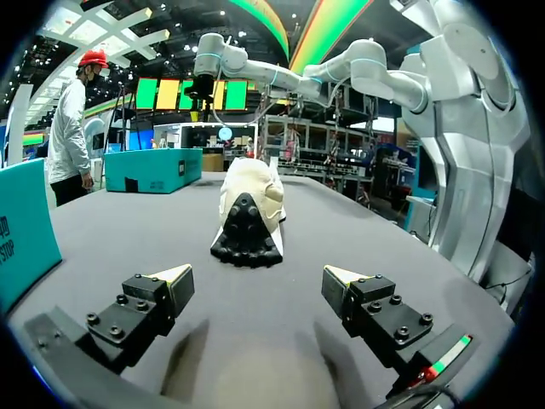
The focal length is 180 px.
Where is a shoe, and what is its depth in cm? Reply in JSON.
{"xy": [249, 238], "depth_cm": 19.7}
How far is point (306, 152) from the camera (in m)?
2.513
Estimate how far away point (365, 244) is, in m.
0.268
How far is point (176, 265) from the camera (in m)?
0.188
